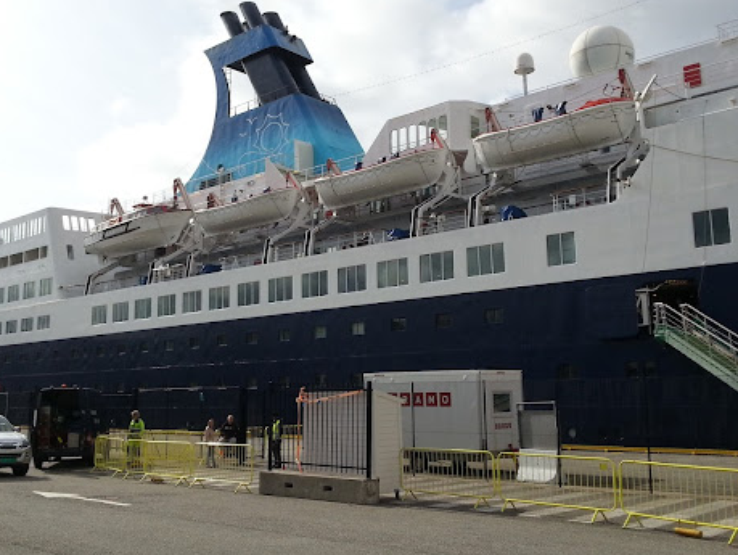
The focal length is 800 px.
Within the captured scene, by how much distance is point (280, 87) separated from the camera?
136 ft

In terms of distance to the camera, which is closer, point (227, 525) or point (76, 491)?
point (227, 525)

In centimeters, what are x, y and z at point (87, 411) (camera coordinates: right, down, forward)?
(-786, 373, 2193)

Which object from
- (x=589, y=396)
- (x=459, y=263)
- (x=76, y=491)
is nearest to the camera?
(x=76, y=491)

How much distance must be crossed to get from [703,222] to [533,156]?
620 cm

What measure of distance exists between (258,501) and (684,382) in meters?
12.7

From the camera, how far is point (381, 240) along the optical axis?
3274 centimetres

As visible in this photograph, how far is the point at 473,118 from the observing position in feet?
104

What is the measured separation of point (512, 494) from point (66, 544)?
28.9 ft

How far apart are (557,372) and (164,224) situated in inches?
876

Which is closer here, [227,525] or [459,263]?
[227,525]

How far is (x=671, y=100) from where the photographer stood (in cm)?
2628

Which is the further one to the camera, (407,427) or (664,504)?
(407,427)

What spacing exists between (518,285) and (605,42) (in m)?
9.88

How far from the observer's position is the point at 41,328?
45236 millimetres

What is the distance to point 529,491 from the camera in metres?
16.1

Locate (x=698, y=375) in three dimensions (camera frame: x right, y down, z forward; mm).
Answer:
(8832, 2621, 22205)

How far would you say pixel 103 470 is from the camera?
68.7 ft

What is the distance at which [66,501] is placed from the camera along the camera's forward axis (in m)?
14.2

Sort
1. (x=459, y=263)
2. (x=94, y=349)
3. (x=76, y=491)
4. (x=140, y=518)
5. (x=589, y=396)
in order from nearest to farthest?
(x=140, y=518) < (x=76, y=491) < (x=589, y=396) < (x=459, y=263) < (x=94, y=349)

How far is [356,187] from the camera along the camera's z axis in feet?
103

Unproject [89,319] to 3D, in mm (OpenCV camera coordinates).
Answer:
(-15092, 2258, 42253)

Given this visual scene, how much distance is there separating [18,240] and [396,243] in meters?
30.1
